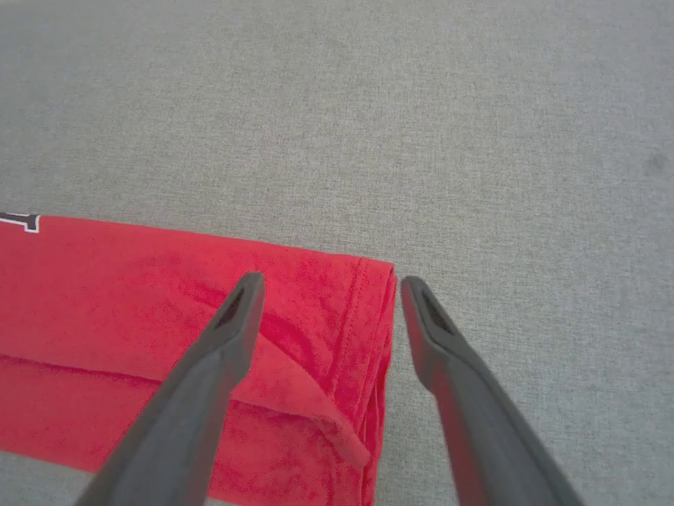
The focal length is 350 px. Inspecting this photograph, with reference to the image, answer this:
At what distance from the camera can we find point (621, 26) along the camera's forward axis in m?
0.279

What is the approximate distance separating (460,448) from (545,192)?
0.194 meters

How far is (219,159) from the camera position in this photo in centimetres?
23.4

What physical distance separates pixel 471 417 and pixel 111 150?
0.920 ft

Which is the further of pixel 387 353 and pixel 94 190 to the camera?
pixel 94 190

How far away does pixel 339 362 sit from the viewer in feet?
0.570

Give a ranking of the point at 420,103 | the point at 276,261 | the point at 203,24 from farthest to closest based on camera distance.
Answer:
the point at 203,24
the point at 420,103
the point at 276,261

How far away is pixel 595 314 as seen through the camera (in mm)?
190

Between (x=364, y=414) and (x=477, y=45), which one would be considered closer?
(x=364, y=414)

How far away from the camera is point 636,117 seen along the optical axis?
0.237 meters

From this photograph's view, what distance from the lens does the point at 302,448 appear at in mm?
172

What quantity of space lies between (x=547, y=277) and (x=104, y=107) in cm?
33.2

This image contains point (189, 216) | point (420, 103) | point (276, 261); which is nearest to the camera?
point (276, 261)

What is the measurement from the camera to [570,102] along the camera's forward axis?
24.2 cm

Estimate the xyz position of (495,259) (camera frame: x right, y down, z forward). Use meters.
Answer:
(0.089, 0.004, 0.200)

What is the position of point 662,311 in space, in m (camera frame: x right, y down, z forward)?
(0.175, 0.032, 0.190)

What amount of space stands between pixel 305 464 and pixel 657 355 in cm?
18.9

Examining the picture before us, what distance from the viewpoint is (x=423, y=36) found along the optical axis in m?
0.277

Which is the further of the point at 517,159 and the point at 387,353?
the point at 517,159

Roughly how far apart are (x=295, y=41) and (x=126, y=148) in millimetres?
158

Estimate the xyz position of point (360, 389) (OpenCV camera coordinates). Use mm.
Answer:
(11, 66, 169)

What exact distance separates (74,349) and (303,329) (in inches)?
5.10

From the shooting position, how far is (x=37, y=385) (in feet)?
0.615
